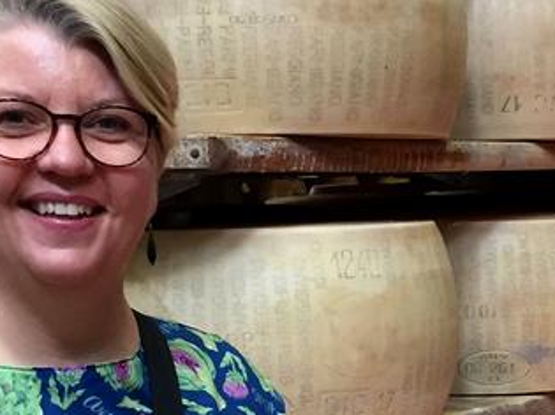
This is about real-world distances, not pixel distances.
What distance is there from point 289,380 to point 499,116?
0.49 m

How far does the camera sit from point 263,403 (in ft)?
3.42

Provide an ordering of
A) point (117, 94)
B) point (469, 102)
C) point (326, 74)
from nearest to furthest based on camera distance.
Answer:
point (117, 94) < point (326, 74) < point (469, 102)

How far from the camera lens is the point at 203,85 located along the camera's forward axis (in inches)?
50.5

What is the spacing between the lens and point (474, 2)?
1.60 m

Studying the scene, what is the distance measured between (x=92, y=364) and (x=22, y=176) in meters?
0.16

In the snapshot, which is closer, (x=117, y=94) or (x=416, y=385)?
(x=117, y=94)

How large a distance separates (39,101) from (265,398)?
0.35 meters

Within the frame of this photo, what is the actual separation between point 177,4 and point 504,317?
627mm

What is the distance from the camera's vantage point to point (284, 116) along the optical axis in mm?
1297

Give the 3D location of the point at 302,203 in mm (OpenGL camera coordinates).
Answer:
(36, 6, -1790)

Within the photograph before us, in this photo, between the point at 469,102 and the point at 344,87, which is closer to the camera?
the point at 344,87

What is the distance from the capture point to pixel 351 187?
90.2 inches

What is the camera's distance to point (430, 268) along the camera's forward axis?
1.42 metres

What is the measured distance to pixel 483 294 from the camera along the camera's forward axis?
1.61m

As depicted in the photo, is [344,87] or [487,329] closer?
[344,87]

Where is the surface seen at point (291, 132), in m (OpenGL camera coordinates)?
(0.01, 0.08, -1.31)

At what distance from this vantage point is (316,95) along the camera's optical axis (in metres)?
1.30

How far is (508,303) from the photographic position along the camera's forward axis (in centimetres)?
161

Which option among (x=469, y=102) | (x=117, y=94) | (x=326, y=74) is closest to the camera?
(x=117, y=94)

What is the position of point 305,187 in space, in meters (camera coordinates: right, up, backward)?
(0.05, 0.04, -2.28)

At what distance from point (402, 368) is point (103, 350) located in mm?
525

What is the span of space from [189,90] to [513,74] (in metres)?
0.50
